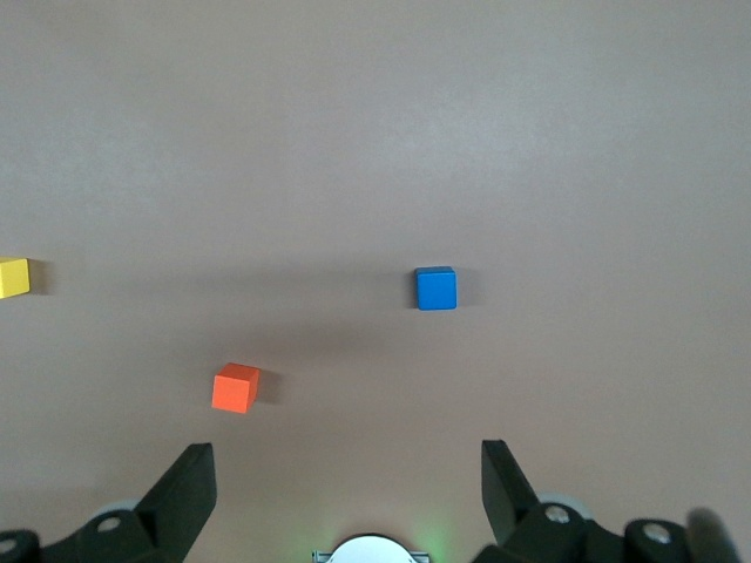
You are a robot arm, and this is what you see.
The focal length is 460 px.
Compute the distance from the fingertips to the blue block at [437, 282]. Use millimetres. Format: JSON
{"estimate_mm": 436}
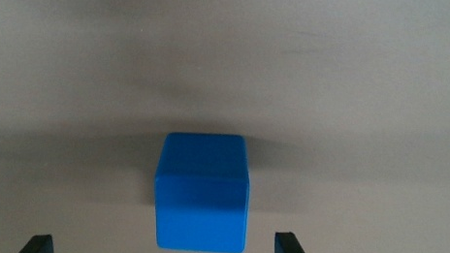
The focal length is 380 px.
Compute the distance from the fingertips to the blue block at [201, 177]. Use millimetres. Format: JSON
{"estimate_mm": 42}
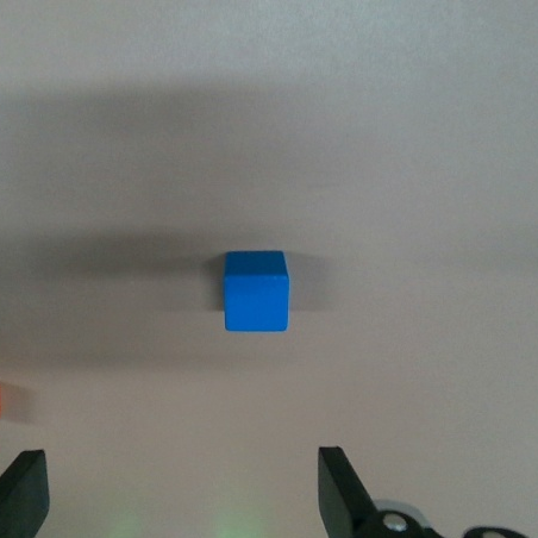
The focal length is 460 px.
Compute the distance from the fingertips to the blue block at [256, 280]. Use millimetres. Format: JSON
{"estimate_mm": 202}
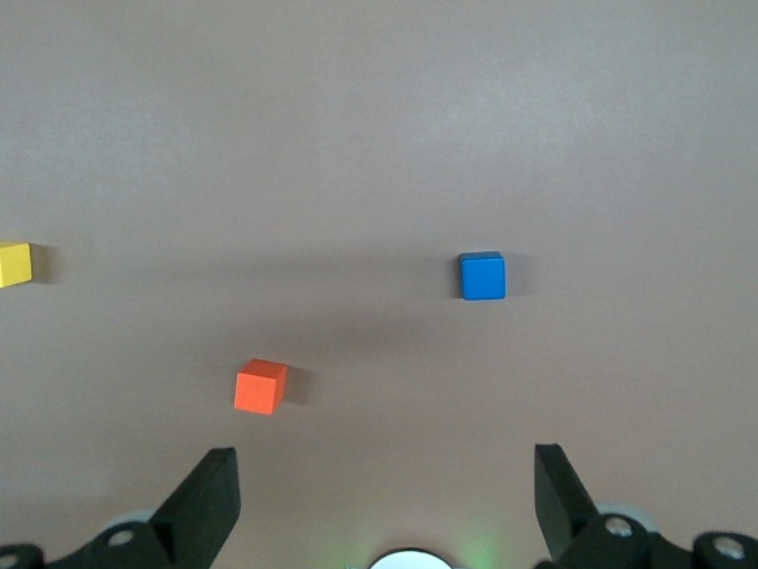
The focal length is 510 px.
Compute the distance from the fingertips to the blue block at [482, 268]. Use millimetres. Format: JSON
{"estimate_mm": 436}
